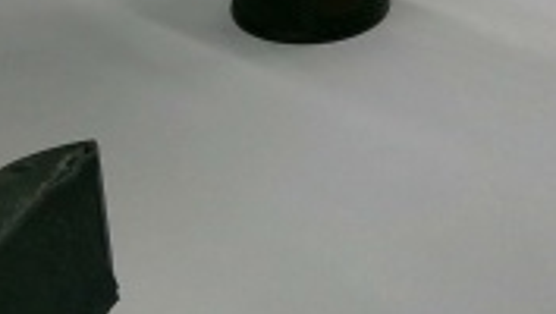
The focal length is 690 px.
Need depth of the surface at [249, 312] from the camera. 21.0 centimetres
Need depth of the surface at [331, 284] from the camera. 21.5 centimetres
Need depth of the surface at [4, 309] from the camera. 7.1 centimetres
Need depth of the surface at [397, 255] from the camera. 22.1 centimetres
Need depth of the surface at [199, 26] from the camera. 35.2 centimetres
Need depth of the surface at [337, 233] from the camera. 23.1 centimetres
